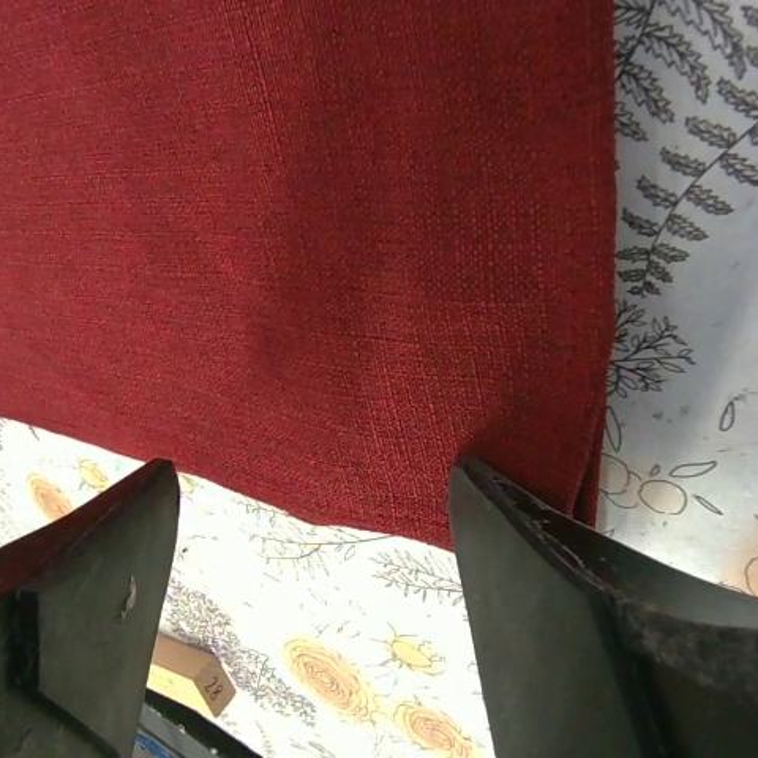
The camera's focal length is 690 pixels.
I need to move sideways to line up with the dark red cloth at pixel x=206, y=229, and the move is 1.0 in left.
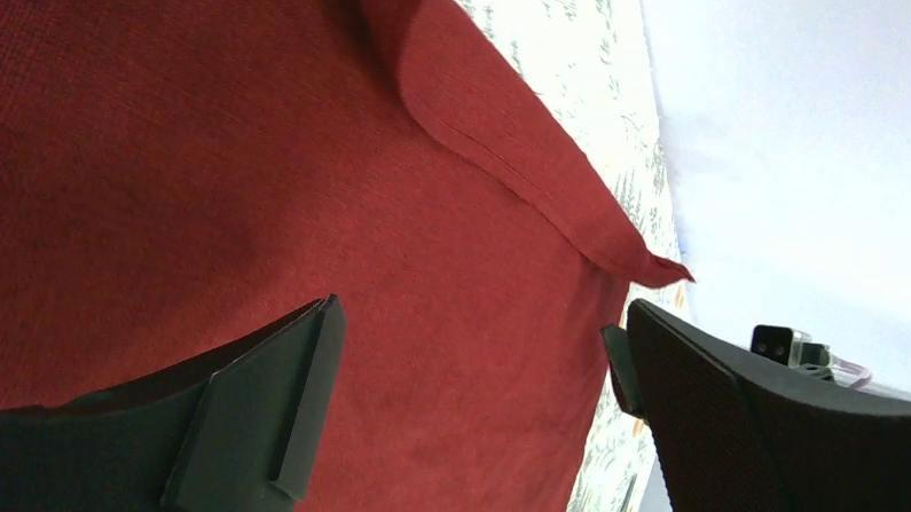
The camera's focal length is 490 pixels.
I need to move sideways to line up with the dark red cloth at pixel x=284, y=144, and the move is 2.4 in left.
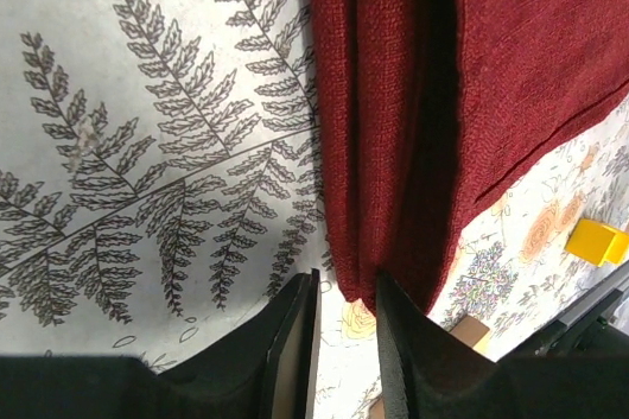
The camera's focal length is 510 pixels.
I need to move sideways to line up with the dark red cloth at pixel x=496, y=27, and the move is 1.8 in right.
